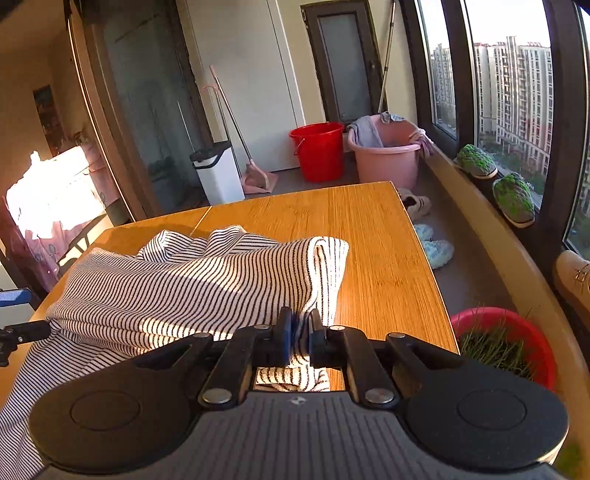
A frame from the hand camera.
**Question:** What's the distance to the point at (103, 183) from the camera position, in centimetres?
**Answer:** 145.1 cm

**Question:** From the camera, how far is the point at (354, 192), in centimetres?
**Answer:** 34.1 cm

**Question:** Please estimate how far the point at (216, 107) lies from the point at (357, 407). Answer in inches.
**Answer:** 80.4 in

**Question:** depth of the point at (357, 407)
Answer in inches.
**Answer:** 2.1 in

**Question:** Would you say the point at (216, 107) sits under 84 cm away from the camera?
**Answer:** no

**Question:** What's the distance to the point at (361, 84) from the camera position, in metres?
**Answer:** 1.566 m

